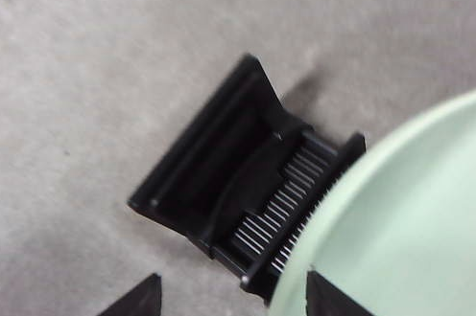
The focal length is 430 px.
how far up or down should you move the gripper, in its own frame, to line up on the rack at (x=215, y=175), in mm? Down by 22 millimeters.
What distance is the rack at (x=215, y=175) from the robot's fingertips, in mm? ~155 millimeters.
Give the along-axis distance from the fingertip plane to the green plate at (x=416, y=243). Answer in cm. ~4.4 centimeters.
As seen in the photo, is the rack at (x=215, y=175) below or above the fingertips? Above.
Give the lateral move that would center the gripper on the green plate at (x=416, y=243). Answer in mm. Right by 71 millimeters.
